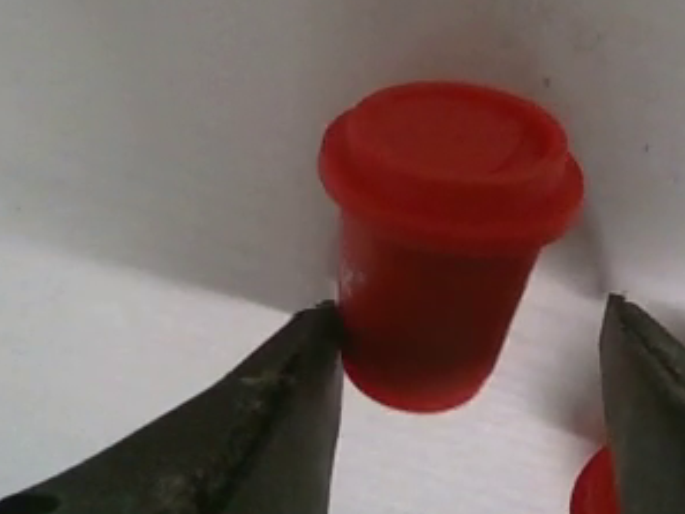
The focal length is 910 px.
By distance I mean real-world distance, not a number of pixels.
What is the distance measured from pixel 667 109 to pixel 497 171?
0.040m

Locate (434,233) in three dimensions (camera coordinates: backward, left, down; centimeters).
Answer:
(-11.2, -1.2, -0.3)

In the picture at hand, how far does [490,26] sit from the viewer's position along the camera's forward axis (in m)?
0.132

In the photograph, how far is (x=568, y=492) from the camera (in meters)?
0.170

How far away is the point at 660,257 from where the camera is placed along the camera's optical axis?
0.147 metres

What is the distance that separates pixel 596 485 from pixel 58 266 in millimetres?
97

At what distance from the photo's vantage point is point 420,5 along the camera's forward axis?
13.1 centimetres

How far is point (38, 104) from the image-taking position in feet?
0.468

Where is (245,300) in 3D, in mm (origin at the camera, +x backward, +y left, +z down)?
(-156, 16, 7)

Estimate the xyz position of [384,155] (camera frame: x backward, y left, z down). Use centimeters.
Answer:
(-11.5, -0.5, -1.3)

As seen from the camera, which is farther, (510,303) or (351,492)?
(351,492)

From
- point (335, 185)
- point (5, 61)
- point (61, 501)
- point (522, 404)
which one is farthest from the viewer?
point (522, 404)

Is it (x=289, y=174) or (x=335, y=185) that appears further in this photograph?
(x=289, y=174)

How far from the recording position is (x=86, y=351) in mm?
163

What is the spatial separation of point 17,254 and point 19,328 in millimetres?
14

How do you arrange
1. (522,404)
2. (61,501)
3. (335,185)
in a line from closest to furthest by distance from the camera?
1. (61,501)
2. (335,185)
3. (522,404)

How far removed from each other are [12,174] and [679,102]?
10.6cm

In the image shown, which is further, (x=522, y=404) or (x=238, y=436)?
(x=522, y=404)

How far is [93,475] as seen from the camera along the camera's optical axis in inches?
3.21

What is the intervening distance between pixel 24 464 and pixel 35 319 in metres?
0.032

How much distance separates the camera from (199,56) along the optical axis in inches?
5.40

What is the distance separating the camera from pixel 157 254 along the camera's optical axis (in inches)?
6.03

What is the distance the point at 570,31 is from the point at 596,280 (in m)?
0.043
